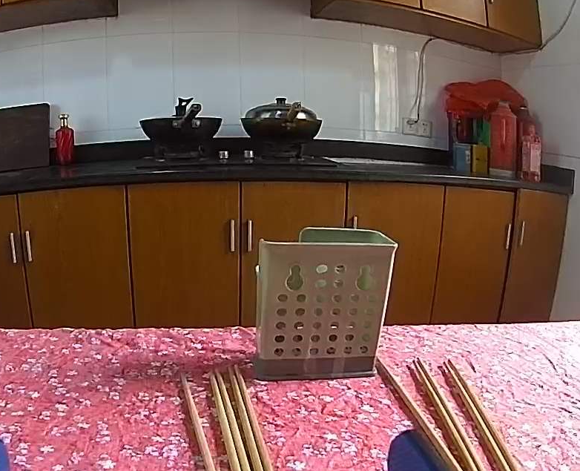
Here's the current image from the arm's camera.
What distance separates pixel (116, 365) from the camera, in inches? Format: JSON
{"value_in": 17.0}
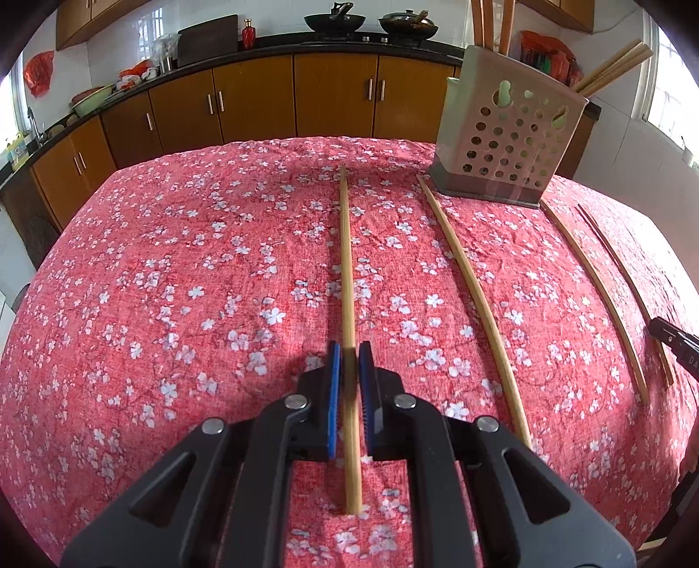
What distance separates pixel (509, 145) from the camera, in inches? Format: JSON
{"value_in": 7.0}
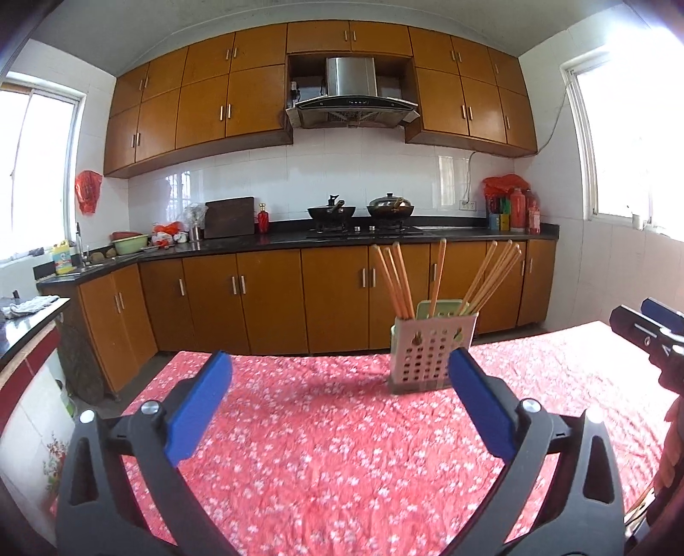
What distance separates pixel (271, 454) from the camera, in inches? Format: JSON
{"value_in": 10.8}
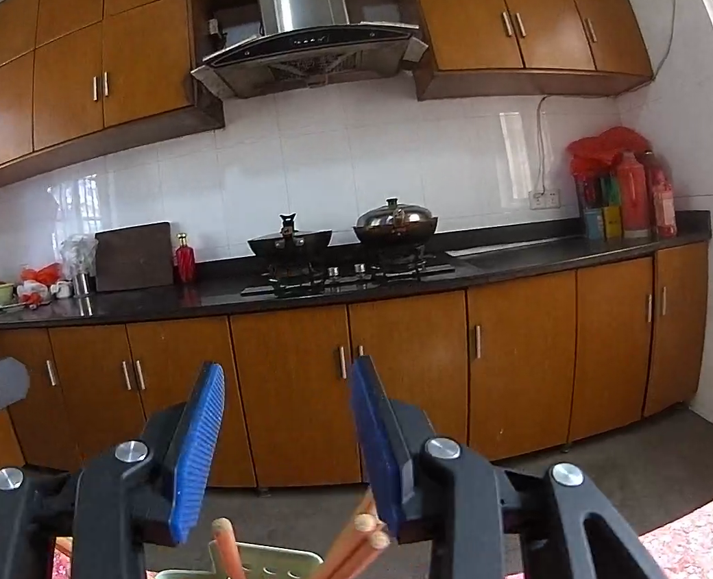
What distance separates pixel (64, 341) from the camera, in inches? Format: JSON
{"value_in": 49.7}
